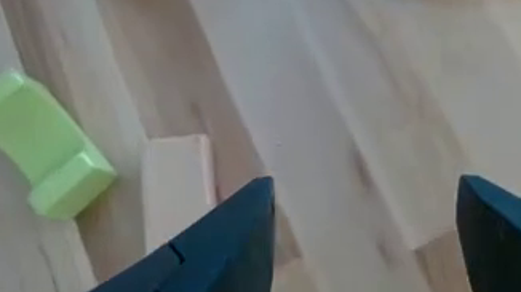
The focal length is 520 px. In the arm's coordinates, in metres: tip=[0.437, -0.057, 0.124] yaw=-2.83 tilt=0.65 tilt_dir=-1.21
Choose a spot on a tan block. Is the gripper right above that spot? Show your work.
Tan block: pixel (174, 192)
Where the gripper would land: (357, 234)
Offset right in the picture ≈ -0.081 m
Offset up in the picture ≈ 0.018 m
Picture right, in the arm's axes = (cos(yaw), sin(yaw)) = (cos(-2.83), sin(-2.83)) = (-0.952, -0.307)
Picture up, in the arm's axes = (-sin(yaw), cos(yaw)) = (0.307, -0.952)
Move = offset right × picture right + offset up × picture up = -0.081 × (-0.952, -0.307) + 0.018 × (0.307, -0.952) = (0.083, 0.008) m
Target = tip + move = (0.437, -0.057) + (0.083, 0.008) = (0.520, -0.049) m
Distance to move = √(0.083² + 0.008²) = 0.083 m
Lined up (within 0.02 m)? 0.083 ≥ 0.02, so no
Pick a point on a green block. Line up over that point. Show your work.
Green block: pixel (42, 146)
Where the gripper would land: (357, 234)
Offset right in the picture ≈ -0.140 m
Offset up in the picture ≈ 0.037 m
Picture right, in the arm's axes = (cos(yaw), sin(yaw)) = (cos(-2.83), sin(-2.83)) = (-0.952, -0.307)
Picture up, in the arm's axes = (-sin(yaw), cos(yaw)) = (0.307, -0.952)
Move = offset right × picture right + offset up × picture up = -0.140 × (-0.952, -0.307) + 0.037 × (0.307, -0.952) = (0.145, 0.008) m
Target = tip + move = (0.437, -0.057) + (0.145, 0.008) = (0.582, -0.049) m
Distance to move = √(0.145² + 0.008²) = 0.145 m
Lined up before moving (within 0.02 m)? 0.145 ≥ 0.02, so no
